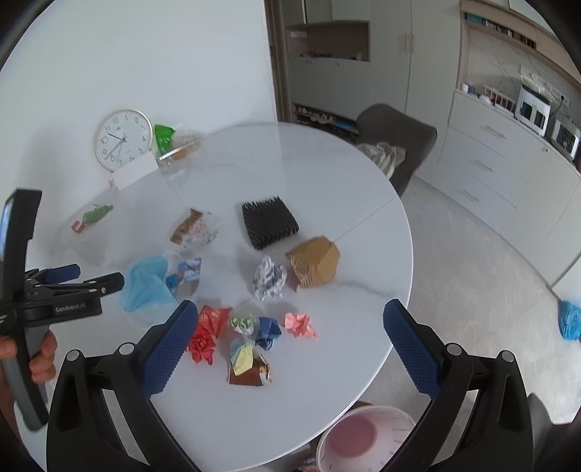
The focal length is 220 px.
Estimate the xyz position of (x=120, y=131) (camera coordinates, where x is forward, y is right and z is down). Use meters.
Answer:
(0.596, -0.643, -0.407)

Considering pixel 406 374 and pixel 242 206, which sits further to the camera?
pixel 406 374

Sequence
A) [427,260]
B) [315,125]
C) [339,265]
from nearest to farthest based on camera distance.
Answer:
[339,265] < [427,260] < [315,125]

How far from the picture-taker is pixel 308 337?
1.051ft

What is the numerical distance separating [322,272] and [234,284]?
160 millimetres

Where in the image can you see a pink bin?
(365,439)

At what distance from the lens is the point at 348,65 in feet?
5.29

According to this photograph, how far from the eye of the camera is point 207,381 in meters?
0.28

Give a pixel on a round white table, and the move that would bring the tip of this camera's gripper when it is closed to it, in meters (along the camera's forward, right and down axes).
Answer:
[309, 174], offset (0.471, 0.052, -0.214)

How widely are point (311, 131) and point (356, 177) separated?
34.9 cm

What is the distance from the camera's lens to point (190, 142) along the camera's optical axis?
2.442 feet

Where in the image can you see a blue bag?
[570,320]

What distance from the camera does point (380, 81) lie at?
58.86 inches

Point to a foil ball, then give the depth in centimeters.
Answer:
(269, 278), 34.5 centimeters

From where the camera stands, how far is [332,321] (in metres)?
0.34

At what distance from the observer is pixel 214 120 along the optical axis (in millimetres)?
866

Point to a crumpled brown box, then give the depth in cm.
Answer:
[314, 263], 34.7 cm

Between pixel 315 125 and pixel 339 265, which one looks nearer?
pixel 339 265

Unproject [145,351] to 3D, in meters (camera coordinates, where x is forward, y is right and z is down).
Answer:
(0.067, -0.057, 0.045)

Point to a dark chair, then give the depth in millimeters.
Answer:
[398, 140], 790 millimeters

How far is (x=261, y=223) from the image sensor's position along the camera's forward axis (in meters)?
0.46

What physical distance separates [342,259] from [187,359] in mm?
327

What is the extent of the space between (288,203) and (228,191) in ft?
0.58
